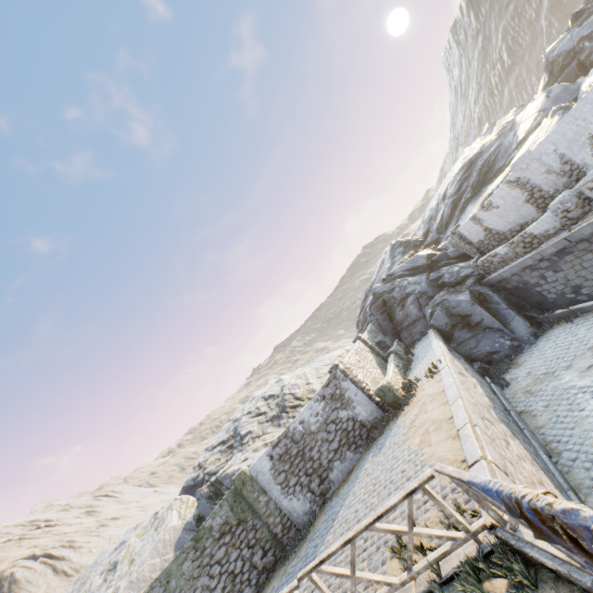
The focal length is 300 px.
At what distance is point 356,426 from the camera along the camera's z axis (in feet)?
41.4

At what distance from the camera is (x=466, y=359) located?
1683 centimetres

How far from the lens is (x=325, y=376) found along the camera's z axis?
23.2m

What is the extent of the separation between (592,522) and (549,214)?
42.4ft

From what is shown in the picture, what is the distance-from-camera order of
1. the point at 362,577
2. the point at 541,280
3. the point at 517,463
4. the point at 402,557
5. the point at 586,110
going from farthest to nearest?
the point at 541,280
the point at 586,110
the point at 517,463
the point at 402,557
the point at 362,577

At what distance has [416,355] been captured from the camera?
17.2 m

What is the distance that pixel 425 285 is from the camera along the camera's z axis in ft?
62.7

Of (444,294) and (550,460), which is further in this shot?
(444,294)

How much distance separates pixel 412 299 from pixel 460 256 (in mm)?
4268

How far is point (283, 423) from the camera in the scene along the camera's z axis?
18.6 m

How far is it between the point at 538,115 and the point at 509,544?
27.8 meters

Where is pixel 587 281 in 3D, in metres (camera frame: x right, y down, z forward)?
(11.79, -0.62, 12.00)

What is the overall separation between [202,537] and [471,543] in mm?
10282

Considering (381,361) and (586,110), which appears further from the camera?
(381,361)

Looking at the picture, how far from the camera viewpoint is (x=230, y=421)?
83.1 ft

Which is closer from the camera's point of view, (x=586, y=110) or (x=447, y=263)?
(x=586, y=110)

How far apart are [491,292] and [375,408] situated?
965cm

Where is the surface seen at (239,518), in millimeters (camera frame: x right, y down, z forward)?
(-2156, 8397, 11219)

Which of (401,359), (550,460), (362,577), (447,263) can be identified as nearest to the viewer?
(362,577)

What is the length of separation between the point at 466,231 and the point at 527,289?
4334 mm

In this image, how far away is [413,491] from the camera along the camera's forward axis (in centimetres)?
465

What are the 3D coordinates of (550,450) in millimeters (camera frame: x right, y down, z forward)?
(7828, 4748, 9125)

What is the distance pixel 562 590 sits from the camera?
3.21m
